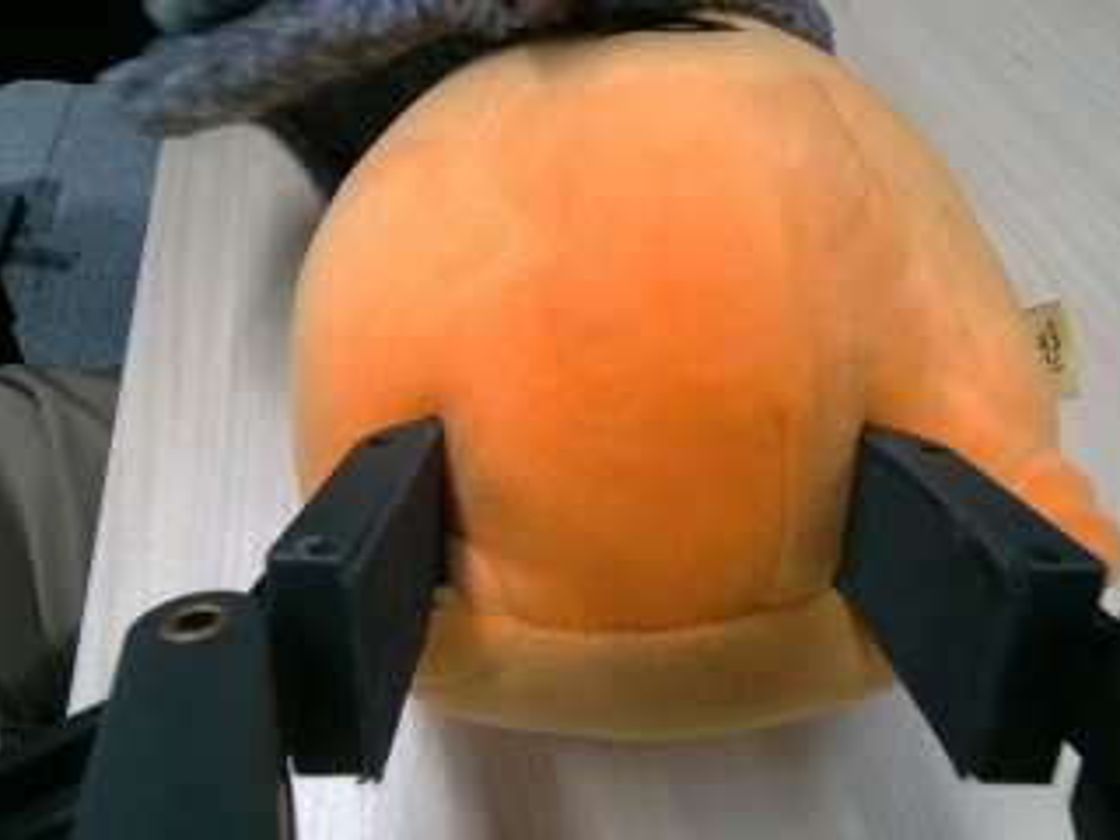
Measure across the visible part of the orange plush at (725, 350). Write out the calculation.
Physical size ≈ 8.1 cm
Opposite edges: (448, 493), (974, 222)
Apparent size = sqrt((974 - 448)^2 + (493 - 222)^2) = 592 px
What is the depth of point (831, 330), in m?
0.09
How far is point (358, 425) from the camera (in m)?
0.10
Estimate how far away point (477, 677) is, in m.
0.10
